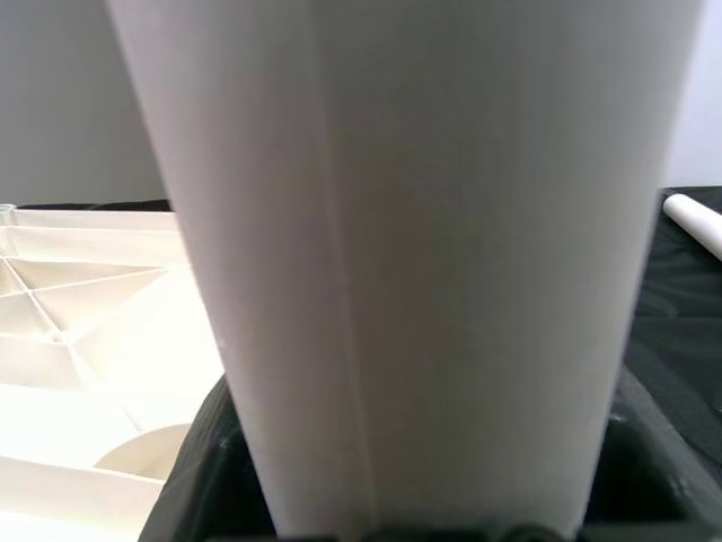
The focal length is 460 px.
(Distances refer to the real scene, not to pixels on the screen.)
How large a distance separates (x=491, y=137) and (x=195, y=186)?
0.102ft

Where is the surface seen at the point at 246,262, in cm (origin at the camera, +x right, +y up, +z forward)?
(-1.3, 0.0, 5.1)

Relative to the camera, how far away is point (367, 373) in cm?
5.3

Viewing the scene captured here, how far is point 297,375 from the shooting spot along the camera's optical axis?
5.5 cm

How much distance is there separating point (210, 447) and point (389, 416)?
28 mm

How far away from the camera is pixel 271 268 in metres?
0.050

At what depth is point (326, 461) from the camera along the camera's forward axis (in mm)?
60

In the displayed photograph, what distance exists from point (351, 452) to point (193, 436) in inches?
0.95

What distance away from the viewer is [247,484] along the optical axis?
6.7 centimetres

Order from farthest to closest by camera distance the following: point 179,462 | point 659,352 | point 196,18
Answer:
1. point 659,352
2. point 179,462
3. point 196,18

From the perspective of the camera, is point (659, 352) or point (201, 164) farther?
point (659, 352)

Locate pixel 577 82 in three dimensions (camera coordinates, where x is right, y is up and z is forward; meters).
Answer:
(0.019, 0.016, 0.041)

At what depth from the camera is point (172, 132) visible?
4.8 cm

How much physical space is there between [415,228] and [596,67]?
0.022m

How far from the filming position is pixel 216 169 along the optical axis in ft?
0.155

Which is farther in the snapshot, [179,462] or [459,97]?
[179,462]

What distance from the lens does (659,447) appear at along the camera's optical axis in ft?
0.206

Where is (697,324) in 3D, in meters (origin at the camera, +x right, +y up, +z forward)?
(0.216, -0.039, 0.292)

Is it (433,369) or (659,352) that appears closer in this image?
(433,369)

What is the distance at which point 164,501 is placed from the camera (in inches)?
2.37

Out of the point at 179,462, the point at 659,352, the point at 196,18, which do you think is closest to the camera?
the point at 196,18

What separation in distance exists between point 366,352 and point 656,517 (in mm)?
47
